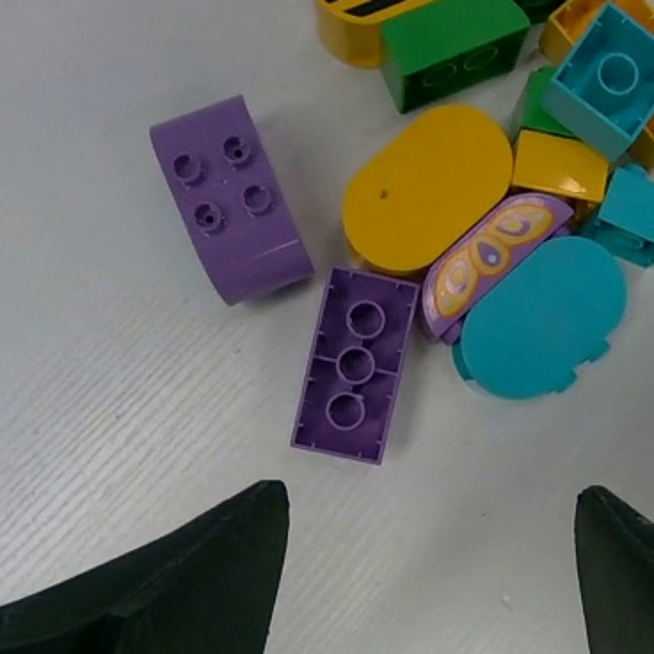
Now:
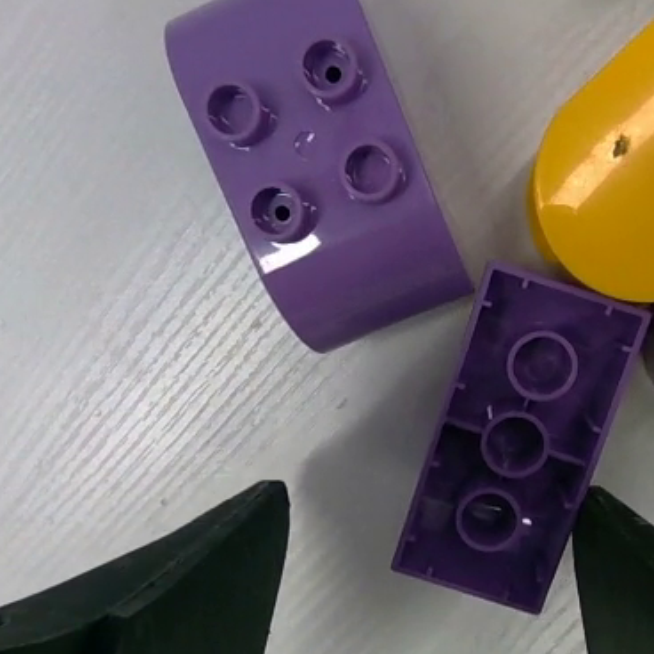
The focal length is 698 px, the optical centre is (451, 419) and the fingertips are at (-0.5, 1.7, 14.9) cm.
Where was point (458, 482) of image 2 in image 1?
[325, 391]
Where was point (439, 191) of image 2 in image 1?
[295, 214]
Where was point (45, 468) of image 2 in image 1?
[35, 396]
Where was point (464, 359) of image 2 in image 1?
[321, 320]
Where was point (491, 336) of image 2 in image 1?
[336, 307]
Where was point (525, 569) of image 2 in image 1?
[369, 438]
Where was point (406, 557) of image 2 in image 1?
[299, 436]
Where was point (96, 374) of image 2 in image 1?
[78, 332]
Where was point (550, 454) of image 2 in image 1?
[375, 370]
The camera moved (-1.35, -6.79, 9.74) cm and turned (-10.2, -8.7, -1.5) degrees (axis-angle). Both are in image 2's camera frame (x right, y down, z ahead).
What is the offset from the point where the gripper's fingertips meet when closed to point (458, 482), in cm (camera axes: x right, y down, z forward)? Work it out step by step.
In image 1: (325, 391)
Lens distortion: small
Corrected for the turn = (325, 391) rotated by (10.2, 8.7, 1.5) degrees = (433, 264)
Parallax in y = 264 - 482 = -218 px
Pixels from centre = 264 - 419 = -155 px
Depth = (focal length · move down - pixels from centre · move ahead) / parallax = (698 · (-6.79) - (-155) · 9.74) / (-218) = (-4739.42 - (-1509.7)) / (-218) = -3229.72 / (-218) = 14.8 cm
Right of the camera = (x - centre x) · depth / focal length = (458 - 451) · 14.8 / 698 = 0.1 cm
Down from the camera = (y - centre y) · depth / focal length = (482 - 419) · 14.8 / 698 = 1.3 cm
From the fingertips = (right, down, depth) - fingertips = (0.1, 1.3, 14.8) - (-0.5, 1.7, 14.9) = (0.6, -0.4, -0.1) cm
If I closed now, would that point be between the fingertips? yes
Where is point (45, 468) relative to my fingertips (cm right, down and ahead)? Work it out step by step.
In image 1: (35, 396)
Lens distortion: small
Corrected for the turn = (35, 396) rotated by (10.2, 8.7, 1.5) degrees = (163, 267)
Parallax in y = 267 - 468 = -201 px
Pixels from centre = 267 - 419 = -152 px
Depth = (focal length · move down - pixels from centre · move ahead) / parallax = (698 · (-6.79) - (-152) · 9.74) / (-201) = (-4739.42 - (-1480.48)) / (-201) = -3258.94 / (-201) = 16.2 cm
Right of the camera = (x - centre x) · depth / focal length = (45 - 451) · 16.2 / 698 = -9.4 cm
Down from the camera = (y - centre y) · depth / focal length = (468 - 419) · 16.2 / 698 = 1.1 cm
From the fingertips = (right, down, depth) - fingertips = (-9.4, 1.1, 16.2) - (-0.5, 1.7, 14.9) = (-8.9, -0.6, 1.3) cm
If I closed now, would that point be between the fingertips? no
